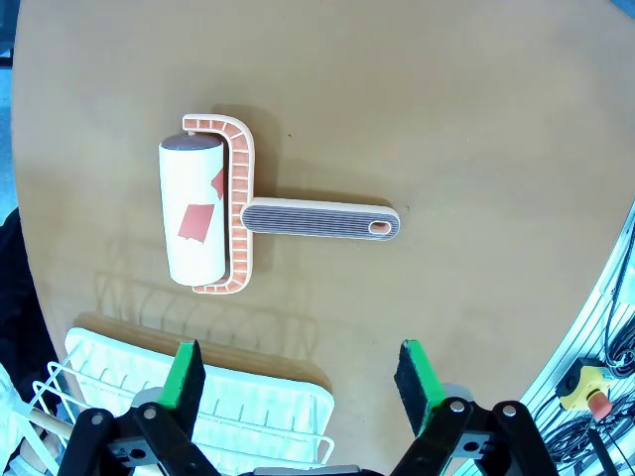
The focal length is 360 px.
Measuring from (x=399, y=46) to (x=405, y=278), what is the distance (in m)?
0.18

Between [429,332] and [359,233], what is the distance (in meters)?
0.14

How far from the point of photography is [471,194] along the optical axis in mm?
253

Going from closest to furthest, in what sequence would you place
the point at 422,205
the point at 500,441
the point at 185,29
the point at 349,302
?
the point at 500,441 < the point at 185,29 < the point at 422,205 < the point at 349,302

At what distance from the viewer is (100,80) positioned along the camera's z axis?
0.22 meters

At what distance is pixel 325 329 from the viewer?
12.81 inches

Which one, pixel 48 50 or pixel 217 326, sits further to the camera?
pixel 217 326

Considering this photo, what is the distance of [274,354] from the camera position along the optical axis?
347 mm

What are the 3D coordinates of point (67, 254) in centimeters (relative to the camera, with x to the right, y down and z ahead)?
(-25.6, 1.0, 30.7)

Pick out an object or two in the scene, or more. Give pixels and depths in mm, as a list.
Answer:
- ribbed handle (317, 221): 249 mm
- lint roller (203, 219): 235 mm

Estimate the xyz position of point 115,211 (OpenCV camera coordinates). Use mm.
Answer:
(-177, -29, 280)

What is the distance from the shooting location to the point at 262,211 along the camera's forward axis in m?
0.25

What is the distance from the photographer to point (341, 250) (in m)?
0.28

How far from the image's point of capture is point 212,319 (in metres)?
0.33

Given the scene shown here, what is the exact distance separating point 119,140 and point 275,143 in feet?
0.42

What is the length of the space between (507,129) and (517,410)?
8.10 inches

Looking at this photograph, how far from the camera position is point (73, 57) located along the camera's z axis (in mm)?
214

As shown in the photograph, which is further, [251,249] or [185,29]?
[251,249]
